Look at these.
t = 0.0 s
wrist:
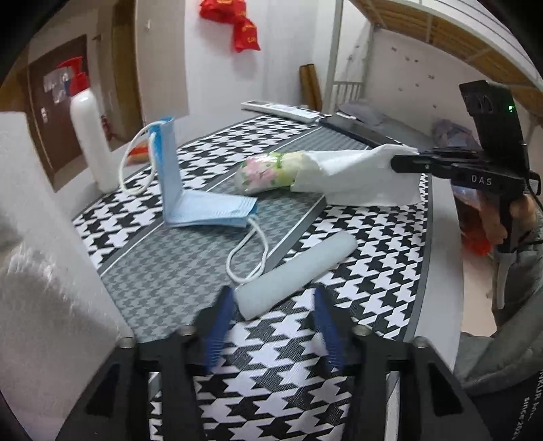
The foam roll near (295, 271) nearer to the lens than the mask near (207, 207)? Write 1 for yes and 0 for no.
1
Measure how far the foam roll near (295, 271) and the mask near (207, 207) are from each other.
It comes to 9.6 centimeters.
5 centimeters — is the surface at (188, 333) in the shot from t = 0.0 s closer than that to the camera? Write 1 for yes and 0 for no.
0
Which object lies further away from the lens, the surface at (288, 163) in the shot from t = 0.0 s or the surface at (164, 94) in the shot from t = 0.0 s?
The surface at (164, 94) in the shot from t = 0.0 s is more distant.
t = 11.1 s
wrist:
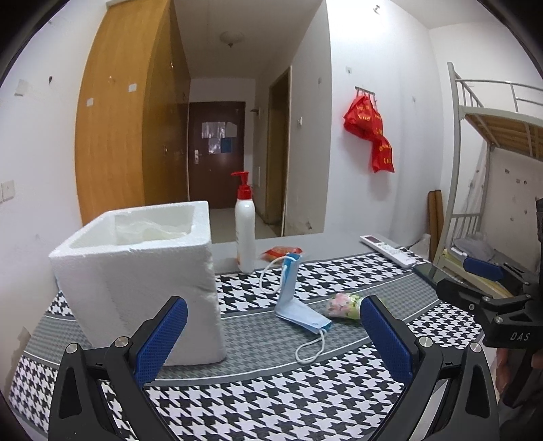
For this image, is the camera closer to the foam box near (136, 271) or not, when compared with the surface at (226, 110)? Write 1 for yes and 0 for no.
1
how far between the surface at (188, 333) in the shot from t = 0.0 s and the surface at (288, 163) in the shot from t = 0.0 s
I get 17.0 centimeters.
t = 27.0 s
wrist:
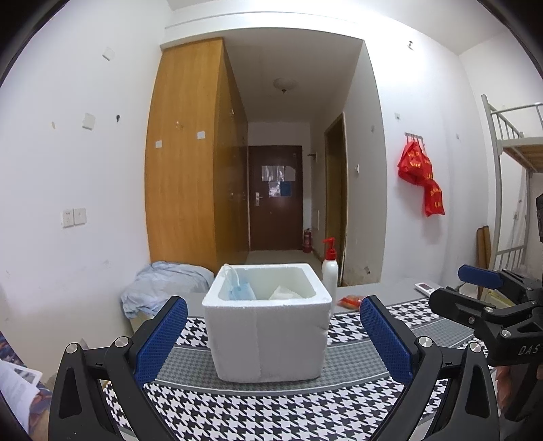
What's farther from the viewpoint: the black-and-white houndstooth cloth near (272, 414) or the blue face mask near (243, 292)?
The blue face mask, it's more distant.
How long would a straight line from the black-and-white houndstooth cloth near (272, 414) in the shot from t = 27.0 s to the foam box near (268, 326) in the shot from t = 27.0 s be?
14.5 centimeters
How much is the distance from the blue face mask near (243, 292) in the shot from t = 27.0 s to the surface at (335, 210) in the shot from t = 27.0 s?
Close to 270.2 centimeters.
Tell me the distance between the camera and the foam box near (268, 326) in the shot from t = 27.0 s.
26.4 centimeters from the camera.
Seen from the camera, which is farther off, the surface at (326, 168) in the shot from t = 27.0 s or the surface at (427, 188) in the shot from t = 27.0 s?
My answer is the surface at (326, 168) in the shot from t = 27.0 s.
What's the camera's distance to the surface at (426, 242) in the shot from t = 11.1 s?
About 175.5 centimeters from the camera.
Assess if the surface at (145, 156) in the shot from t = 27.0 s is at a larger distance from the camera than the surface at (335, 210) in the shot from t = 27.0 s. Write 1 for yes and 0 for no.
0
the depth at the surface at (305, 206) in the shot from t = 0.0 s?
Somewhere near 20.7 centimeters.
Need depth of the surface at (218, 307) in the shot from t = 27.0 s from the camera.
25.6 centimeters, roughly.
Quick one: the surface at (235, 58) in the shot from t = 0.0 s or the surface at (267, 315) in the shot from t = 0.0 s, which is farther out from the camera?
The surface at (235, 58) in the shot from t = 0.0 s.
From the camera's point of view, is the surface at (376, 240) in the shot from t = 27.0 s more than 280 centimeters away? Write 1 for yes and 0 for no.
0
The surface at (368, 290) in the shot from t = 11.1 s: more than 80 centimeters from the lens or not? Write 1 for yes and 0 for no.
0
